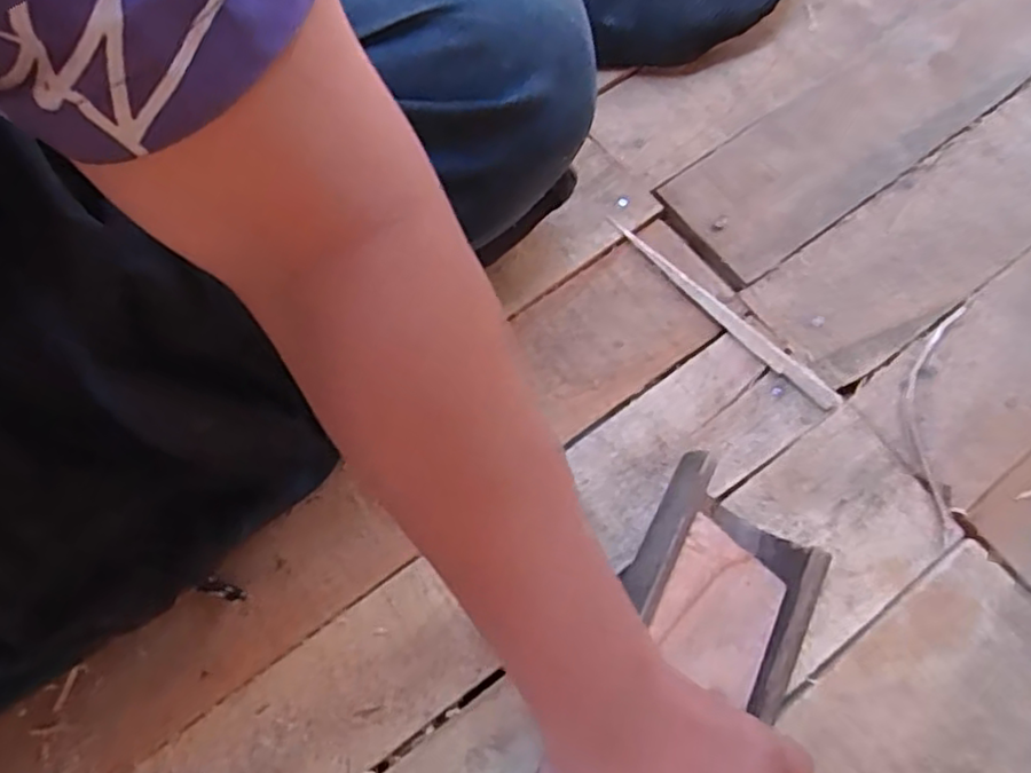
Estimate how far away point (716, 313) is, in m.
0.468
